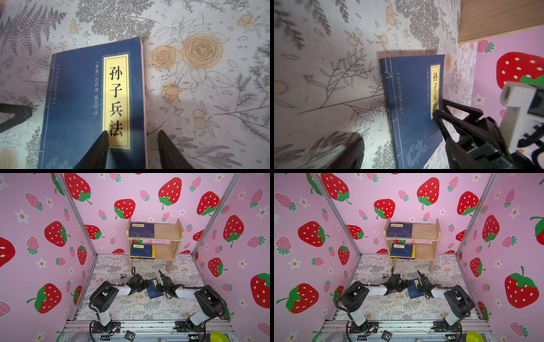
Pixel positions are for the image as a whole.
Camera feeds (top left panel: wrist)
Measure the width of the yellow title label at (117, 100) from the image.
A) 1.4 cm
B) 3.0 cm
B
